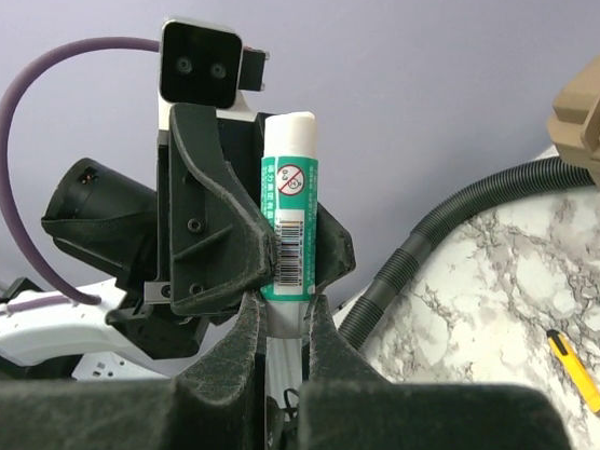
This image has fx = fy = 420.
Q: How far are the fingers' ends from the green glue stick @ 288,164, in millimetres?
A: About 48 millimetres
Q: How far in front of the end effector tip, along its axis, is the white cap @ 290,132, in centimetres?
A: About 3.5 centimetres
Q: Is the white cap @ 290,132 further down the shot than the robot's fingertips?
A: No
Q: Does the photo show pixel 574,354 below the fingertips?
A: Yes
